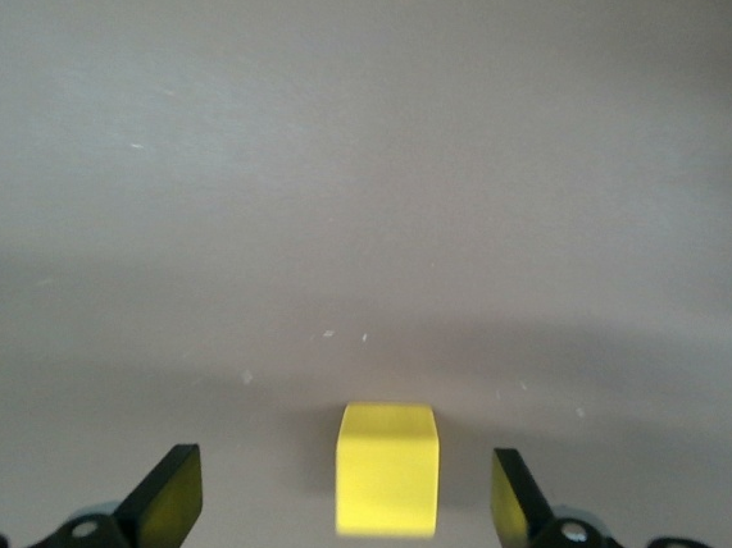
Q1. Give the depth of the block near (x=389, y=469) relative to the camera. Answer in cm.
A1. Approximately 23.5cm

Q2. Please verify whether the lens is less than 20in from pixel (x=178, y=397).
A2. Yes

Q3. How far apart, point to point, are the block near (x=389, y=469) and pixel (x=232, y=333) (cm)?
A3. Approximately 11.8cm

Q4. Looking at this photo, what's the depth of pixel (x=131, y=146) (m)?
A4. Approximately 0.279m

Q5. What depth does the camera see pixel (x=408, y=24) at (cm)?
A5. Approximately 26.2cm

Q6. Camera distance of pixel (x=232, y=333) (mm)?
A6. Approximately 287mm

